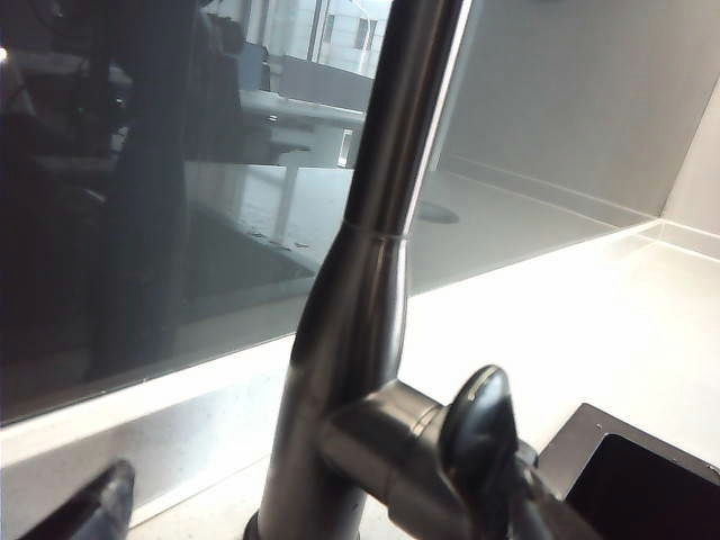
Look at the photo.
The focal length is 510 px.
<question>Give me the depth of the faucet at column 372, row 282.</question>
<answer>16.9 centimetres</answer>
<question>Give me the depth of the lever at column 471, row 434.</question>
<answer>9.3 centimetres</answer>
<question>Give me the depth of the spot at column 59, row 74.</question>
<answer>15.4 centimetres</answer>
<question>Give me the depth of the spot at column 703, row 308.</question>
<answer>76.4 centimetres</answer>
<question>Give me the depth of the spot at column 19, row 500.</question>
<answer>17.0 centimetres</answer>
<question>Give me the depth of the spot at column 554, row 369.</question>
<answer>44.8 centimetres</answer>
